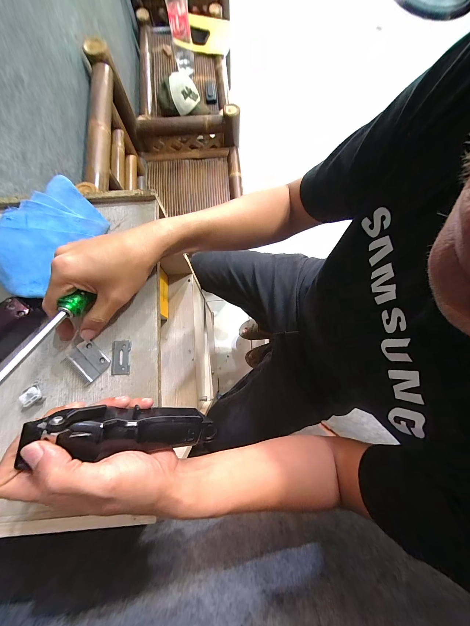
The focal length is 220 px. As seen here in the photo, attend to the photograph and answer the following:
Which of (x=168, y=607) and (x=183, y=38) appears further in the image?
(x=183, y=38)

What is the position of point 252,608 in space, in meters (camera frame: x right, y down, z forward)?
(0.021, 0.355, 0.263)

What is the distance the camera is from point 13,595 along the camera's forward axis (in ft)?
0.989

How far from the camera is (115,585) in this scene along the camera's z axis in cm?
30.0

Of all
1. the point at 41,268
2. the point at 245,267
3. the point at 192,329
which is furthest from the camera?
the point at 245,267

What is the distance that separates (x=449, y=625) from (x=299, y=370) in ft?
1.230

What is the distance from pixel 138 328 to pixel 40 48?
78.4 centimetres

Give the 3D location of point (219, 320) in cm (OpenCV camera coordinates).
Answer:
(-8.8, 4.0, 121.2)

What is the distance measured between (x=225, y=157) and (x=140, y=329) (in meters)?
0.987

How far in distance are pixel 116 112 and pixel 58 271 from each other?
0.826m

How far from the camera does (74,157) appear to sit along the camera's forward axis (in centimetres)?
61.9

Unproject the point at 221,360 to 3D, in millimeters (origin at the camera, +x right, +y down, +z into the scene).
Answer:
(-70, 247, 1138)

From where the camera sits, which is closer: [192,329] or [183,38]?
[192,329]

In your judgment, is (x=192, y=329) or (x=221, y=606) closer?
(x=221, y=606)

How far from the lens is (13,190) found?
1.462ft

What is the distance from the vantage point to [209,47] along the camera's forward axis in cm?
99.7

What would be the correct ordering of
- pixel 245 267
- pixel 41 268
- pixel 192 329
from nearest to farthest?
pixel 41 268 → pixel 192 329 → pixel 245 267

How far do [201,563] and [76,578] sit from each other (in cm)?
17.4

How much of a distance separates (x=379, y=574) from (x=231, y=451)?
0.256 metres

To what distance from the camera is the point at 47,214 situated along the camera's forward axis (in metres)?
0.259

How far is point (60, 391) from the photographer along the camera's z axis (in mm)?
260

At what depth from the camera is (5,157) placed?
0.436m

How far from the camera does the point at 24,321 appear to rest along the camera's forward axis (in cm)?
25.3
